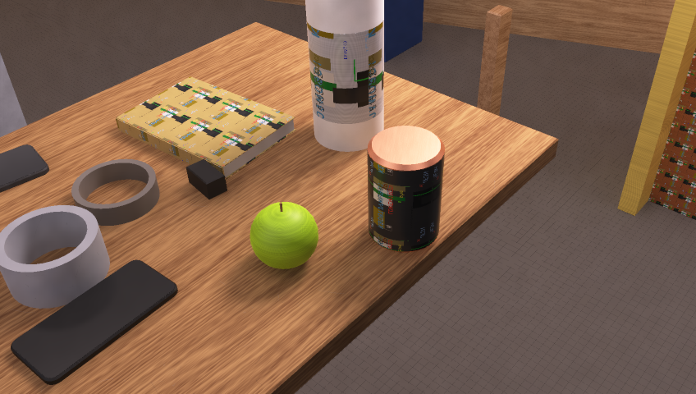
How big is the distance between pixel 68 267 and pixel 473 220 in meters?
0.415

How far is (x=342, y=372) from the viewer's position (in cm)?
169.1

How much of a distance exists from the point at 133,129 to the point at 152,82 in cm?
14.7

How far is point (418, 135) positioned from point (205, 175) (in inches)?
9.95

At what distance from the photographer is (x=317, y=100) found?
32.41 inches

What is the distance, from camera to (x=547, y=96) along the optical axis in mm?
2689

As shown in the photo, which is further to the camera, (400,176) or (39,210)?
(39,210)

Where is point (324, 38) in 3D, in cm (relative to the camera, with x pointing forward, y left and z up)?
(76.1, 2.6, 17.4)

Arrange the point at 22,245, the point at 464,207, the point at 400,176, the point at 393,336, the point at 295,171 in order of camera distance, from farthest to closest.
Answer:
the point at 393,336 > the point at 295,171 > the point at 464,207 > the point at 22,245 > the point at 400,176

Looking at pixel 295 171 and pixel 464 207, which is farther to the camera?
pixel 295 171

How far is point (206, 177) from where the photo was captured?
772mm

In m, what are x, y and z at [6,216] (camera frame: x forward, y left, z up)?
(0.766, 0.377, -0.021)

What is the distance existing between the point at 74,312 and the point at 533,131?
0.569 metres

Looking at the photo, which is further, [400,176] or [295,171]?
[295,171]

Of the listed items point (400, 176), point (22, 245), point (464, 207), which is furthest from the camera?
point (464, 207)

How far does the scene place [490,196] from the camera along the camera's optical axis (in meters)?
0.771

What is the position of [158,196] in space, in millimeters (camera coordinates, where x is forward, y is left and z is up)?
(783, 214, 0)

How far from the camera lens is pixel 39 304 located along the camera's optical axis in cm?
65.3

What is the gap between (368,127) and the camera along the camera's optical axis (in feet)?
2.734

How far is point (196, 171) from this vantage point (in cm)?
78.1

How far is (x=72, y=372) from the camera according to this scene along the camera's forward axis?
594mm

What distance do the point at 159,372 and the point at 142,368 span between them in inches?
0.65

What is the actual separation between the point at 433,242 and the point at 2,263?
41.4 cm
